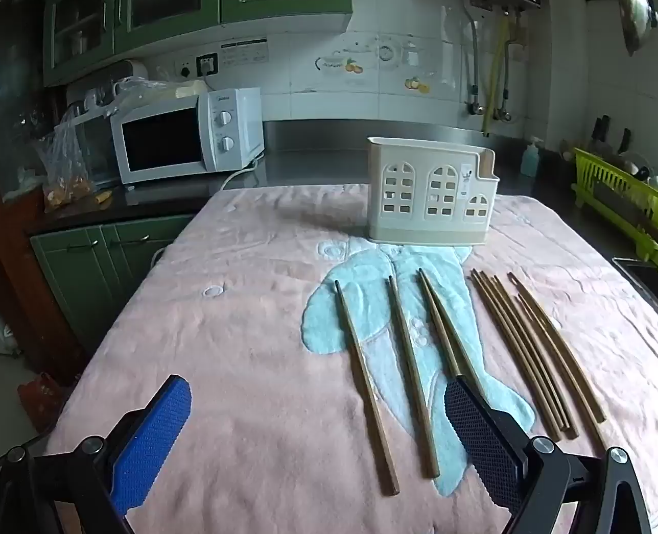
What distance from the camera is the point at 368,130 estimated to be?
112.2 centimetres

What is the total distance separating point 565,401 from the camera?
206 millimetres

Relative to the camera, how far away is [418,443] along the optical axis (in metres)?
0.198

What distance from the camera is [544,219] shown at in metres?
0.572

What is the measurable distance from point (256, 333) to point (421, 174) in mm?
291

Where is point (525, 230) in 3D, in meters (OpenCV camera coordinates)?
(0.375, -0.075, 0.514)

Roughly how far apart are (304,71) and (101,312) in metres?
1.145

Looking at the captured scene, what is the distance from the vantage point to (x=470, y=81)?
1013 mm

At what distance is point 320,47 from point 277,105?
285 mm

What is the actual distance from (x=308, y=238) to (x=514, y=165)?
115.8 cm

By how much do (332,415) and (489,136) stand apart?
129.6 centimetres

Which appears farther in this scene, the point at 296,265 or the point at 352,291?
the point at 296,265

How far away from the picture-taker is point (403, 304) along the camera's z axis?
336 millimetres

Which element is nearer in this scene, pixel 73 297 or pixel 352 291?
pixel 352 291

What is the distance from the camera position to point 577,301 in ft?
1.083

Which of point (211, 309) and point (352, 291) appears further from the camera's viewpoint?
point (352, 291)

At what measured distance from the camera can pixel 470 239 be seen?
45.1 centimetres

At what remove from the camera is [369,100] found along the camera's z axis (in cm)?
107.7

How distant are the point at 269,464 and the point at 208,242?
1.172 feet

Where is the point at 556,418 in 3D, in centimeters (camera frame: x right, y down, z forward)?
(19.7, 12.5, 19.4)

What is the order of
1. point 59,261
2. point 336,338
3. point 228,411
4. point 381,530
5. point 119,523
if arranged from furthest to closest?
1. point 59,261
2. point 336,338
3. point 228,411
4. point 381,530
5. point 119,523

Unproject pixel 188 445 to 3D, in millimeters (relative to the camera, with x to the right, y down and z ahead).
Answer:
(-103, 131, 188)

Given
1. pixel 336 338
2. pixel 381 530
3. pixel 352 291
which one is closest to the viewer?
pixel 381 530
